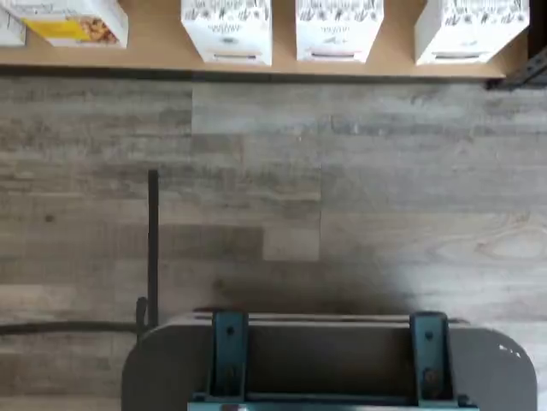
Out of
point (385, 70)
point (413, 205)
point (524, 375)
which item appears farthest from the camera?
point (413, 205)

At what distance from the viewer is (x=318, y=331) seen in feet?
2.094

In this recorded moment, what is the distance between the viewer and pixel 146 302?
0.968m

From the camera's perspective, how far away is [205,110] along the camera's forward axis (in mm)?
979

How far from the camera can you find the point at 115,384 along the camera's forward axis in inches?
37.91

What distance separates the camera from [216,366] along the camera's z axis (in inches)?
24.08

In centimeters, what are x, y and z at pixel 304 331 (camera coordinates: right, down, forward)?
(3.0, 14.4, 63.9)

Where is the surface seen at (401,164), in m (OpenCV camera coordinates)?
(0.224, -0.093, 0.959)

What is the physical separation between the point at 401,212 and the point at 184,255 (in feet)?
1.356

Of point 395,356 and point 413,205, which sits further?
point 413,205

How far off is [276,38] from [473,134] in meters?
0.399

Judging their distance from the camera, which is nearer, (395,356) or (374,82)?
(395,356)

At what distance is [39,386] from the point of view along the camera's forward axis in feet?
3.179

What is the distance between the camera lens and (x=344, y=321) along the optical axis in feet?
2.199

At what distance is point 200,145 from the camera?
97.6cm

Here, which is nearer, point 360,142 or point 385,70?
point 385,70

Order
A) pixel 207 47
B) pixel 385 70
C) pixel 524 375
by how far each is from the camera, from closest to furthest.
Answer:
pixel 524 375 < pixel 207 47 < pixel 385 70

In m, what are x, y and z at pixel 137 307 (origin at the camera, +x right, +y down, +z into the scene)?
(-0.269, 0.173, 0.968)

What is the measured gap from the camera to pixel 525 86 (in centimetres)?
94.5

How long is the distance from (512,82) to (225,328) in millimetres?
668

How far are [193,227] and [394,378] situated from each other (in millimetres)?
487

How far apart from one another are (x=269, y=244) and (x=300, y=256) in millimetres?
62

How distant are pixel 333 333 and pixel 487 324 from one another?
0.437m
